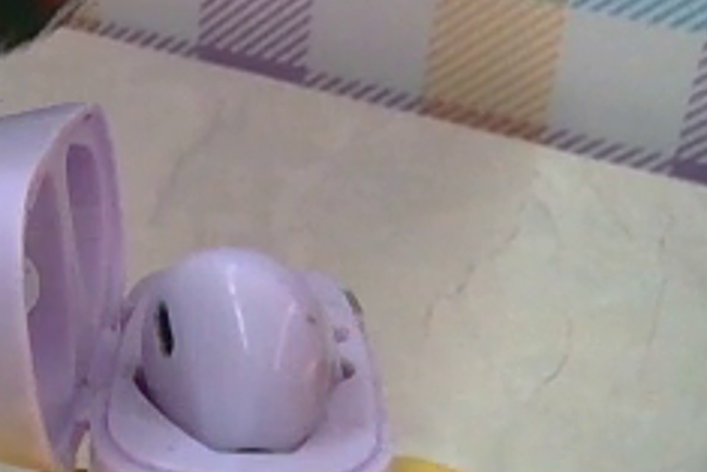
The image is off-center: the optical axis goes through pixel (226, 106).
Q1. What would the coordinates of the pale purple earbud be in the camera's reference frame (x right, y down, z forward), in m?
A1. (0.001, 0.015, 0.073)

